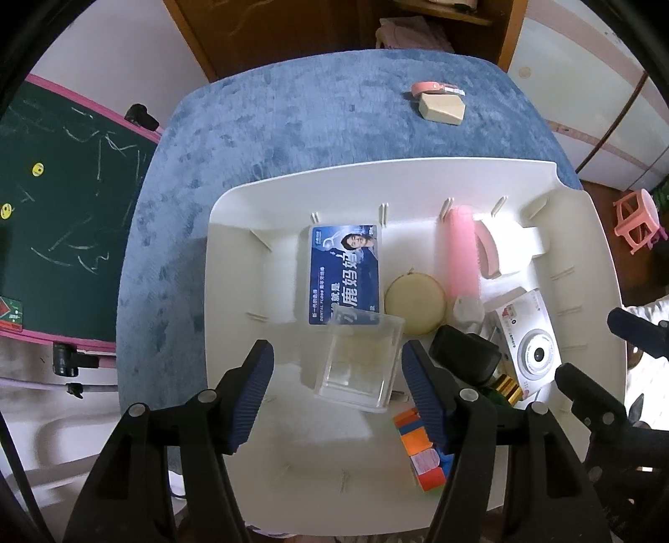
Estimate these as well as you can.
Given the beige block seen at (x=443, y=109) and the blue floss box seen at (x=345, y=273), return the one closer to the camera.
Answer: The blue floss box.
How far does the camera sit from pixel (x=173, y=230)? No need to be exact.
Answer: ~26 cm.
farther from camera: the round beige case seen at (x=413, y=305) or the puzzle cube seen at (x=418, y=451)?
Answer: The round beige case.
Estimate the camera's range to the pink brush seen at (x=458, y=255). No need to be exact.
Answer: ~19 cm.
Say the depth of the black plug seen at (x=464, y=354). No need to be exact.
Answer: ~17 cm.
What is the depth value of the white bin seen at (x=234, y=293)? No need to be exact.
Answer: ~17 cm.
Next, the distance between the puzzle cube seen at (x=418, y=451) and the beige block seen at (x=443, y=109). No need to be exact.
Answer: ~33 cm.
